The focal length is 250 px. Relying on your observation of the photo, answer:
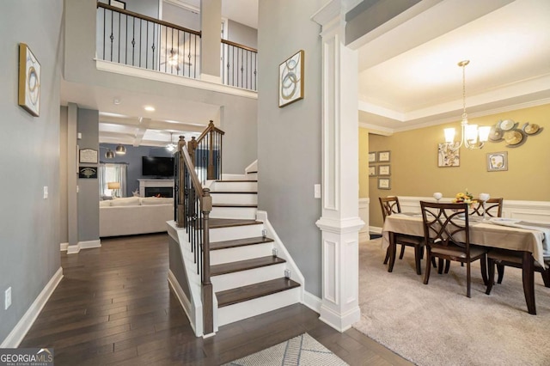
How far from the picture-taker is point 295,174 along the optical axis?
2662 mm

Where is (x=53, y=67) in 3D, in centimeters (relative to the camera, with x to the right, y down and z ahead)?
(-274, -143, 309)

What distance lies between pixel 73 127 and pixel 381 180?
694cm

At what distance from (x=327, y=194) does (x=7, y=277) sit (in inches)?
98.1

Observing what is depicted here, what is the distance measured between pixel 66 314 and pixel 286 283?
6.84 ft

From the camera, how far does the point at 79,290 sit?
2.87 m

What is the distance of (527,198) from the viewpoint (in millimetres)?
4289

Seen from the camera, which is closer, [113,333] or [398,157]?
[113,333]

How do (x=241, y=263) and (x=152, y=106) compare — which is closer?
(x=241, y=263)

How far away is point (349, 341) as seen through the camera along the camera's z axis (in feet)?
6.35

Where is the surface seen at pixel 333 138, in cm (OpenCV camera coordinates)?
(52, -39, 218)

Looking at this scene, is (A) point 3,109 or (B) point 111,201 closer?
(A) point 3,109

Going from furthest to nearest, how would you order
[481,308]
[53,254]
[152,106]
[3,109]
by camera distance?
1. [152,106]
2. [53,254]
3. [481,308]
4. [3,109]

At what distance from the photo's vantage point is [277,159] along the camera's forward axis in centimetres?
292

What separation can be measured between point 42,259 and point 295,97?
3.15 metres

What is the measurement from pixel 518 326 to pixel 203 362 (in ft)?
8.43

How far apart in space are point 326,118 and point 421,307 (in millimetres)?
2067

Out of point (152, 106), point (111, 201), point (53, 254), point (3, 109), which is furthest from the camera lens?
point (111, 201)

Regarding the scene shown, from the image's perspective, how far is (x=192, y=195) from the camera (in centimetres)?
244

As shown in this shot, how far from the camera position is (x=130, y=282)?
3127 millimetres

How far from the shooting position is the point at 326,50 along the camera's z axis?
7.45 ft

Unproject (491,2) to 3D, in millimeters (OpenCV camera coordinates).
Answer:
(1508, -1257, 1729)

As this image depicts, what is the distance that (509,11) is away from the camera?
2.46 meters
